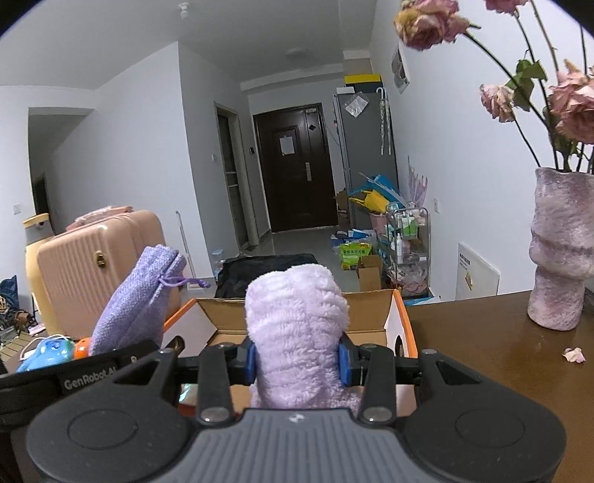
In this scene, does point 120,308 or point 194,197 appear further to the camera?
point 194,197

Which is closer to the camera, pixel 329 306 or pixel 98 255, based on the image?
pixel 329 306

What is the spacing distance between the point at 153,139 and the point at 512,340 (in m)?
3.104

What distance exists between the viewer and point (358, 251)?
2.502 meters

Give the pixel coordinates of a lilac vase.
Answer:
(560, 248)

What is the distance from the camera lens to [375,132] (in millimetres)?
2498

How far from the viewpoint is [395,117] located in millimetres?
2198

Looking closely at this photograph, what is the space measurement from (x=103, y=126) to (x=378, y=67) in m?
3.236

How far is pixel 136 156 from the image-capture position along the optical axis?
245.0 cm

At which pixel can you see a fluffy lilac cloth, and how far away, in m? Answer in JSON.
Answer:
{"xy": [297, 327], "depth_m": 0.111}

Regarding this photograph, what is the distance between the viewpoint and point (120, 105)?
2.257 metres

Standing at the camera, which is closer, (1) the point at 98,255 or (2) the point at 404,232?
(1) the point at 98,255

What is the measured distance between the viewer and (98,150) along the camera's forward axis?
2.475 m

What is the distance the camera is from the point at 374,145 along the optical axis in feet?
8.371

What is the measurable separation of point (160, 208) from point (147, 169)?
454mm

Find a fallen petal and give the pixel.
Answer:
(573,355)

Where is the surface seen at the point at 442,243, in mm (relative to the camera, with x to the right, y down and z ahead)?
(873, -147, 1504)

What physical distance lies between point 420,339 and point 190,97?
3.046 m

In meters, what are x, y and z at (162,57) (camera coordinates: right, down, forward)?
(-1.442, -2.236, 2.024)

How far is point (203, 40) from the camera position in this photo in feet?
6.920
